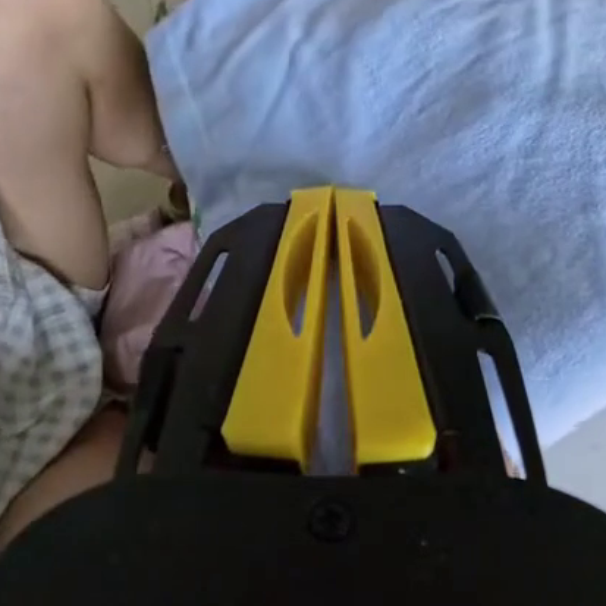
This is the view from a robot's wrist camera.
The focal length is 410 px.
Measured from the camera, point (269, 219) is ten centimetres away.
From the lens, point (363, 82) is about fifteen centimetres away.
Comparing how far point (11, 74) and point (448, 131) are from the camera, the nearer is point (448, 131).
Point (382, 272) lies at roughly nine centimetres from the camera.
From the camera's viewpoint, the farther of point (374, 374) and point (465, 13) is point (465, 13).
